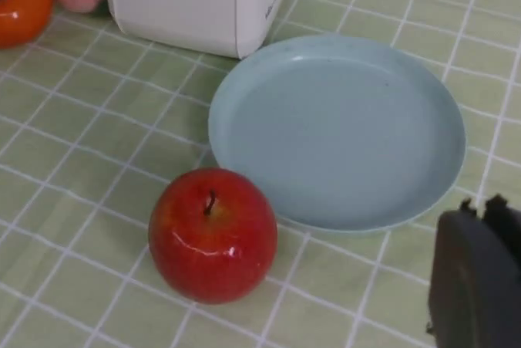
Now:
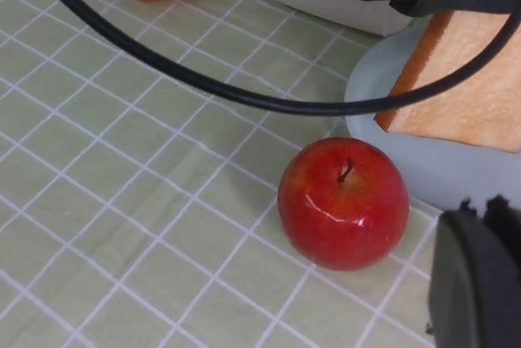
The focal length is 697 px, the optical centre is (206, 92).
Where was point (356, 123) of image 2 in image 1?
[222, 147]
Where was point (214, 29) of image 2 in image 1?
[73, 71]
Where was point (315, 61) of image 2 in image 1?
[178, 91]
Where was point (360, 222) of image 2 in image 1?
[230, 252]
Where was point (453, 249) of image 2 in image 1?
on the gripper
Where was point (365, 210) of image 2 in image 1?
[233, 239]
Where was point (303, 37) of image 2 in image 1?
[164, 68]
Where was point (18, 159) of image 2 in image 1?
out of view
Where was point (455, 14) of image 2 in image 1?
moved
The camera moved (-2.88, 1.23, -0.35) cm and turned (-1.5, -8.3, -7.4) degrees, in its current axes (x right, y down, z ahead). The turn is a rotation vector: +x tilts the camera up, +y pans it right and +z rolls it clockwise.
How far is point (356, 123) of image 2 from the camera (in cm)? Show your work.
Same point in image 1: (222, 147)
Lens distortion: small
Without the rotation = (222, 147) rotated by (1.5, 8.3, 7.4) degrees = (318, 137)
Parallax in x = 318 − 356 = -38 px
Pixels from centre = 318 − 206 = 112 px
Depth = (focal length × move right − pixels from centre × move ahead) / parallax = (697 × (-2.88) − 112 × (-0.35)) / (-38) = (-2007.36 − (-39.2)) / (-38) = -1968.16 / (-38) = 51.8 cm
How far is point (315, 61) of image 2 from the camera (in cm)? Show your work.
Same point in image 1: (178, 91)
Lens distortion: small
Without the rotation = (178, 91) rotated by (1.5, 8.3, 7.4) degrees = (281, 76)
Parallax in x = 281 − 315 = -34 px
Pixels from centre = 281 − 206 = 75 px
Depth = (focal length × move right − pixels from centre × move ahead) / parallax = (697 × (-2.88) − 75 × (-0.35)) / (-34) = (-2007.36 − (-26.25)) / (-34) = -1981.11 / (-34) = 58.3 cm
